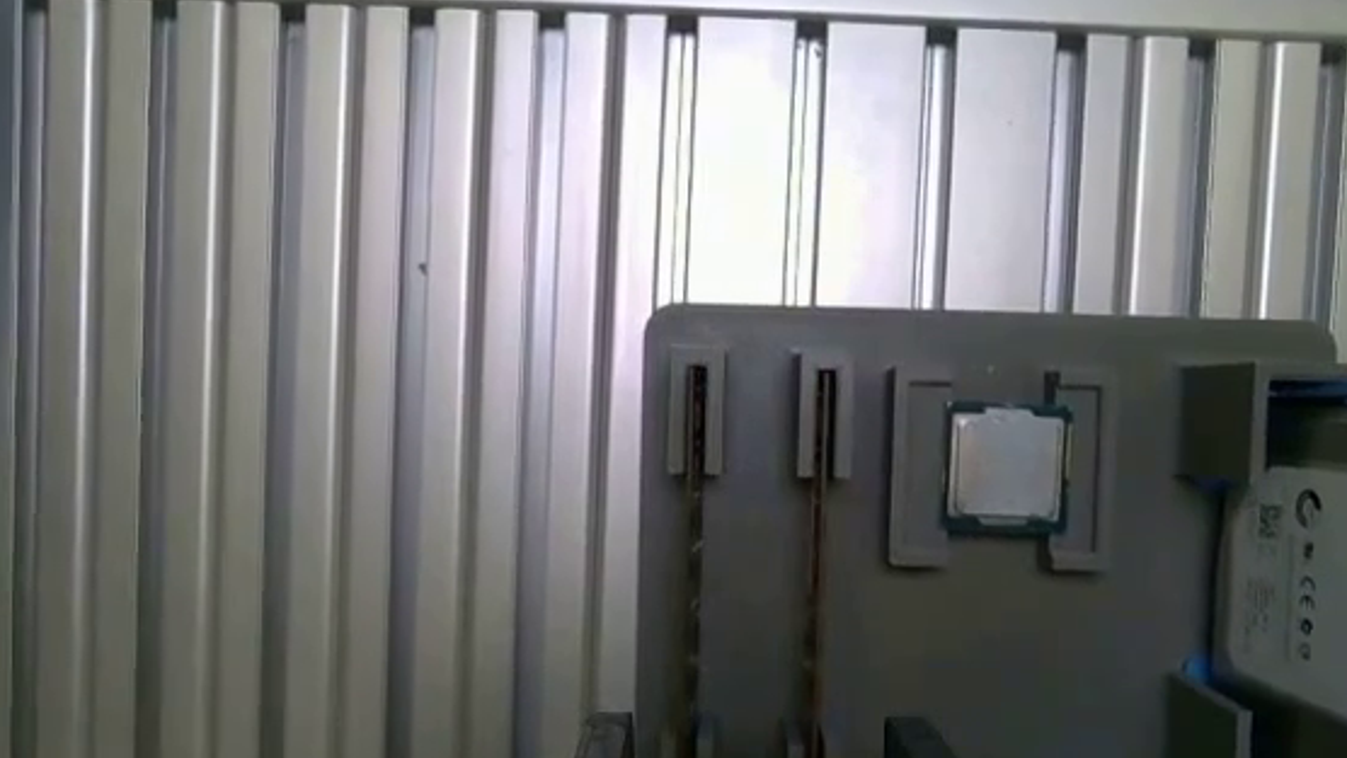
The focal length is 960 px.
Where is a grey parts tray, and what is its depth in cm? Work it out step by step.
Location: (1038, 642)
Opposite edges: (640, 635), (1199, 650)
Size in pixels = sqrt((1199 - 640)^2 + (650 - 635)^2) = 559 px
Actual size ≈ 16.8 cm
Distance from the camera = focal length * actual size / size in pixels = 960 * 16.8 / 559 = 28.9 cm
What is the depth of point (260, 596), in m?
0.297
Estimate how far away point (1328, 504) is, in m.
0.232
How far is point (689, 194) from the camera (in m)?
0.290
